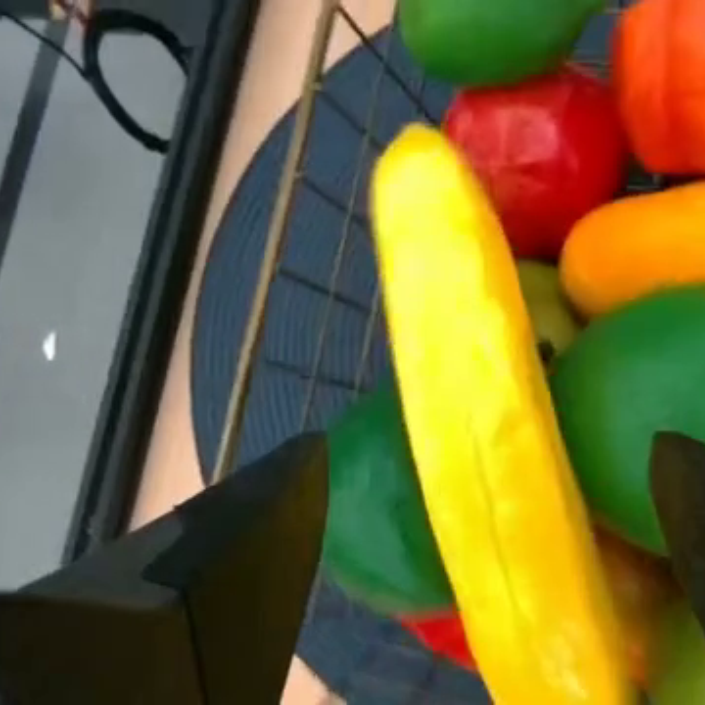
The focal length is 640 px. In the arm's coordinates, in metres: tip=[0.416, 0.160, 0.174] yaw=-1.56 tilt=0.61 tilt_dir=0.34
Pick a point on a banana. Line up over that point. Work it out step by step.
Banana: at (486, 451)
Spot straight below the gripper: (508, 476)
Offset right in the image ≈ -0.005 m
Offset up in the image ≈ 0.006 m
Image right, in the arm's axes = (cos(yaw), sin(yaw)) = (cos(-1.56), sin(-1.56)) = (0.011, -1.000)
Image up, in the arm's axes = (-sin(yaw), cos(yaw)) = (1.000, 0.011)
Move = offset right · image right + offset up · image up = -0.005 · (0.011, -1.000) + 0.006 · (1.000, 0.011) = (0.006, 0.005) m
New position = tip + move = (0.416, 0.160) + (0.006, 0.005) = (0.422, 0.165) m
Length of the move = √(0.006² + 0.005²) = 0.008 m
Lined up before moving (within 0.02 m)? 0.008 < 0.02, so yes
